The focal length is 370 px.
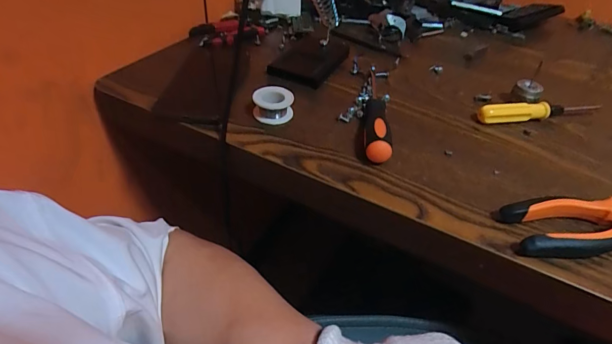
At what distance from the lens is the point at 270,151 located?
36.4 cm

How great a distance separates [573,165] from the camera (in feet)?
1.23

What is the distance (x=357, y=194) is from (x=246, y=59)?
26.7 cm

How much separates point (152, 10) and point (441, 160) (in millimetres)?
293

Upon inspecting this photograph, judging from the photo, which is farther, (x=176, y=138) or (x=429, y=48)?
(x=429, y=48)

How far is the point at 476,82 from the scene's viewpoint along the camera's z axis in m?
0.49

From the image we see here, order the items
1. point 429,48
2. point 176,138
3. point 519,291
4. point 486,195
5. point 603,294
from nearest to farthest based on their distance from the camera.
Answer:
point 603,294 < point 519,291 < point 486,195 < point 176,138 < point 429,48

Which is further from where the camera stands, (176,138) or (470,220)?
(176,138)

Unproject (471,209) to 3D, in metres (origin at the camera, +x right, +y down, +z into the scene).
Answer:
(0.142, 0.032, 0.319)

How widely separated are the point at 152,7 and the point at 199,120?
0.12 m

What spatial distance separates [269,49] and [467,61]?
0.924 feet

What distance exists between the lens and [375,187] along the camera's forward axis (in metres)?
0.33

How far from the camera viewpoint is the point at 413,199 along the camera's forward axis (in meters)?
0.32

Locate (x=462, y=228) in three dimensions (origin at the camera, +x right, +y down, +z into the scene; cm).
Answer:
(12.6, 4.6, 30.0)

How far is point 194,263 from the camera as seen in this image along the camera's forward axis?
0.30 metres

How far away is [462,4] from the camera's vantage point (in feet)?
2.08

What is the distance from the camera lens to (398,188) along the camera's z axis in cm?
33.1

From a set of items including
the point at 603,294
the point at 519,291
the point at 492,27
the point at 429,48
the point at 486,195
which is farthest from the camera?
the point at 492,27

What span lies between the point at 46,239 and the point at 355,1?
1.867 feet

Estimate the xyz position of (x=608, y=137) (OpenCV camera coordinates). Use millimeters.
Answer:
(336, -38, 413)

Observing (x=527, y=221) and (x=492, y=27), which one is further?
(x=492, y=27)

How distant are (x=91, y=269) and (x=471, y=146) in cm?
35.1

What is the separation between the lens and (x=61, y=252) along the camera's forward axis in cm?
21.7
